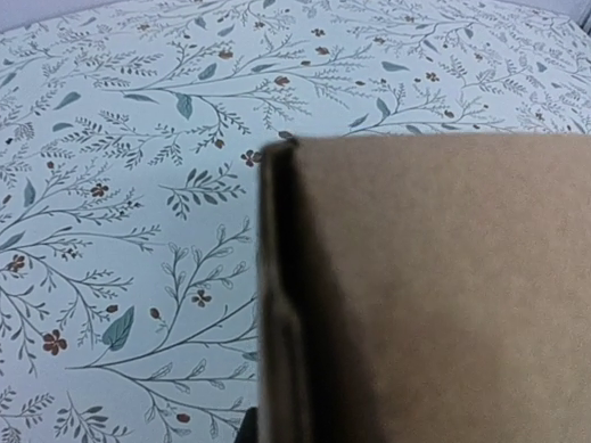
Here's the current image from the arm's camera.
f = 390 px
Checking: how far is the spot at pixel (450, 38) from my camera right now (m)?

0.45m.

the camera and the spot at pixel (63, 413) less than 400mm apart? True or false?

True.

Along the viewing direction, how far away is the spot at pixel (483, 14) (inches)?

20in.

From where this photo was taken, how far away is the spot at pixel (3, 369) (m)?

0.20m.

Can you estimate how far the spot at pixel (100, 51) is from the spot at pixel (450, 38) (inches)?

17in.

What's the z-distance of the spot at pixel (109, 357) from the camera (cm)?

22cm.

